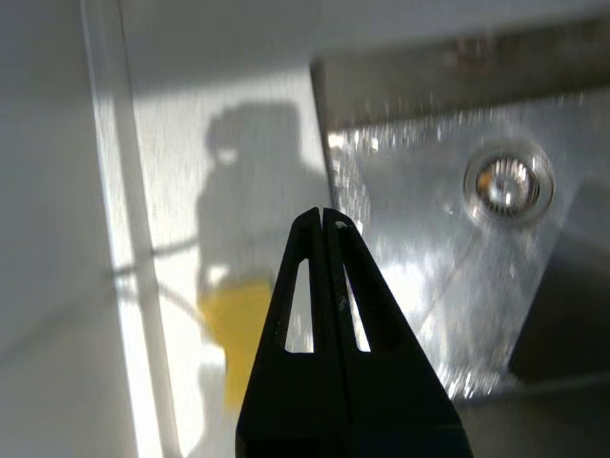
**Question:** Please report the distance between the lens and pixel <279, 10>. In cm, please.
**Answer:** 38 cm.

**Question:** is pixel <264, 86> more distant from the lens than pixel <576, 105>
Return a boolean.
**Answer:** False

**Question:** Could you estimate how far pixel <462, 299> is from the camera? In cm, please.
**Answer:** 58 cm.

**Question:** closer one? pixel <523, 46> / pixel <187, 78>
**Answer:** Pixel <187, 78>.

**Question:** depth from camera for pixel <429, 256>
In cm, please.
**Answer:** 58 cm.

